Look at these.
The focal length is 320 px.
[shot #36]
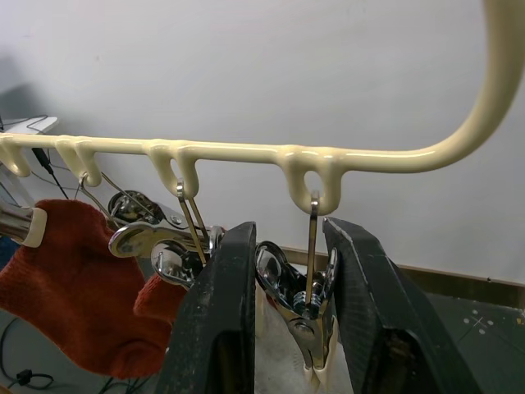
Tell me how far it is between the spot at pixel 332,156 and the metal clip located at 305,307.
45 mm

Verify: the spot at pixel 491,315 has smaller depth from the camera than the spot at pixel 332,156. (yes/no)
no

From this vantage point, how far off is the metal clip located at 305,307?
94 mm

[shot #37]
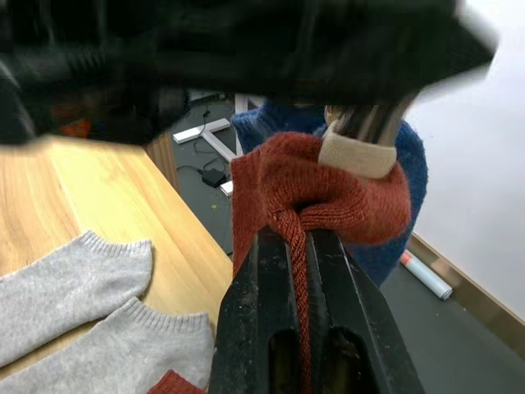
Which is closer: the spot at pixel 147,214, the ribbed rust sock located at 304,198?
the ribbed rust sock located at 304,198

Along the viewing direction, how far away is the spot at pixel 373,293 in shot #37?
65 mm

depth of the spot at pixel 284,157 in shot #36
94 mm

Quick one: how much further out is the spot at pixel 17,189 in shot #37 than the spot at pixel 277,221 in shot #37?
273 mm

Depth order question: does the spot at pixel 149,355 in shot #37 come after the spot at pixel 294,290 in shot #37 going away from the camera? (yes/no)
yes

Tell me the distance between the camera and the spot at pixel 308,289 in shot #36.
94 mm

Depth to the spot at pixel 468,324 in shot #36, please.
915 mm

